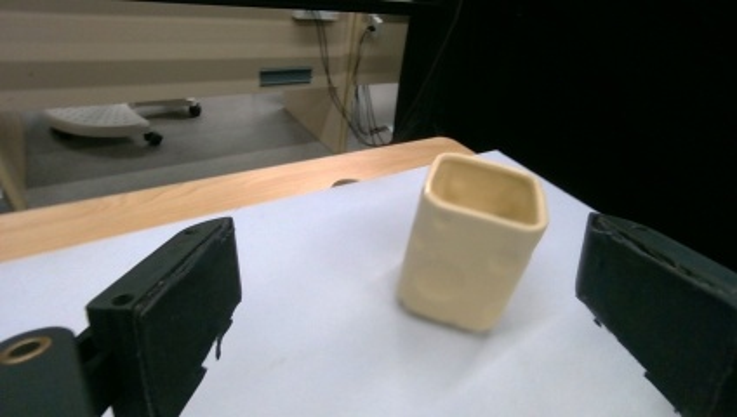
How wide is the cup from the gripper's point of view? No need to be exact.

Approximately 78mm

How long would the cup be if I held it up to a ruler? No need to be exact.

Approximately 130mm

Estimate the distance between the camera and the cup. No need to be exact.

Approximately 243mm

